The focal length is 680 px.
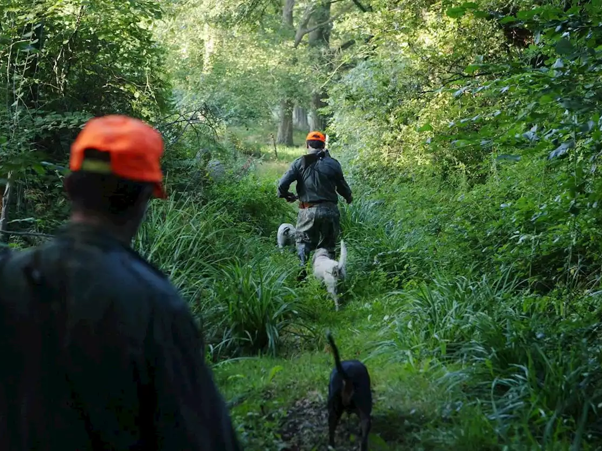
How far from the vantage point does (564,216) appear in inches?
206

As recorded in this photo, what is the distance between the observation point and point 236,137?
2201 cm

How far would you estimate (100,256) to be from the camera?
1646 mm

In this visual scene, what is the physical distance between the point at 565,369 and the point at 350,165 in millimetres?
11349

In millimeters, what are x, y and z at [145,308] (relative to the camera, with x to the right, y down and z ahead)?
(-366, 197, 1597)

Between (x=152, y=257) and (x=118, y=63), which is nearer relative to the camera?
(x=152, y=257)

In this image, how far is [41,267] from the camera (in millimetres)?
1657

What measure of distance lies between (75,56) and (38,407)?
31.0 ft

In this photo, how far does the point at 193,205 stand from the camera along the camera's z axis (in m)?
9.86

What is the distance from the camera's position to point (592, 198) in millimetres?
4437

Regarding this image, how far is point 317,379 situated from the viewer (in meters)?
5.30

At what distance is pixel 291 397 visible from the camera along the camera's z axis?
5.02 meters

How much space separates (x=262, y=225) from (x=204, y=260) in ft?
11.3

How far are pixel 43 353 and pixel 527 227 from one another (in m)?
6.35

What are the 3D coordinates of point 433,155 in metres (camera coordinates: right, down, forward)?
(2.56, -1.35, 13.22)

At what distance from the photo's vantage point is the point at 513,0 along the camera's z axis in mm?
9202

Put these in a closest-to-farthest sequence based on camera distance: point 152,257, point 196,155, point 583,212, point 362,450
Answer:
1. point 362,450
2. point 583,212
3. point 152,257
4. point 196,155

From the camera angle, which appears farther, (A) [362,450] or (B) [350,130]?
(B) [350,130]

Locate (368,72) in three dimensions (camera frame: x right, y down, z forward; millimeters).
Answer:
(1436, -3243, 14404)

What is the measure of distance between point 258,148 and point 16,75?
700 inches

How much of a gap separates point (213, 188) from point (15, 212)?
3448 millimetres

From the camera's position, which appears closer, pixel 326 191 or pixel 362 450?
pixel 362 450

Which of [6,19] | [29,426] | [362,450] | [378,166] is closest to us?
[29,426]
